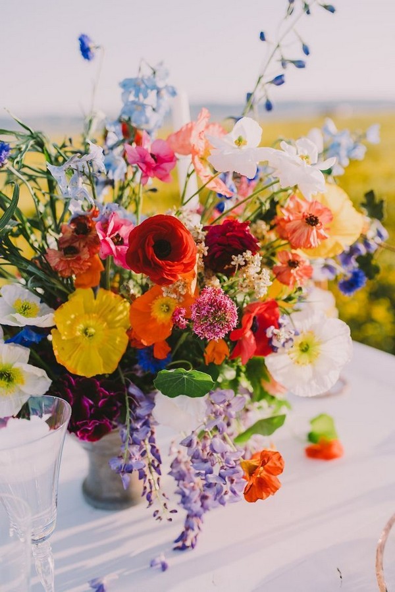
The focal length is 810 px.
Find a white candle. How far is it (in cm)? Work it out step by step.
Location: (184, 161)
Opposite edges: (178, 91), (190, 209)
Apparent size = sqrt((190 - 178)**2 + (209 - 91)**2) = 119 px
Physical size ~ 14.9 cm
Distance = focal length * physical size / apparent size = 810 * 14.9 / 119 = 101.4 cm
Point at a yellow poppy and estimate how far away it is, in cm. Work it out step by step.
Location: (91, 332)
Opposite edges: (78, 374), (105, 290)
Apparent size = sqrt((105 - 78)**2 + (374 - 290)**2) = 88 px
Physical size ~ 9.2 cm
Distance = focal length * physical size / apparent size = 810 * 9.2 / 88 = 84.7 cm
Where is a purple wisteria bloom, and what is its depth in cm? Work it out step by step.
Location: (209, 466)
Opposite edges: (187, 548), (228, 391)
Apparent size = sqrt((228 - 187)**2 + (548 - 391)**2) = 162 px
Physical size ~ 16.9 cm
Distance = focal length * physical size / apparent size = 810 * 16.9 / 162 = 84.5 cm
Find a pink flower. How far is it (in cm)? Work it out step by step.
Location: (199, 148)
Opposite edges: (190, 122), (216, 192)
Apparent size = sqrt((216 - 190)**2 + (192 - 122)**2) = 75 px
Physical size ~ 7.9 cm
Distance = focal length * physical size / apparent size = 810 * 7.9 / 75 = 85.3 cm
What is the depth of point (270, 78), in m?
0.90
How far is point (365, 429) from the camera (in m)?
1.13
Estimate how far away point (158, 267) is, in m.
0.75
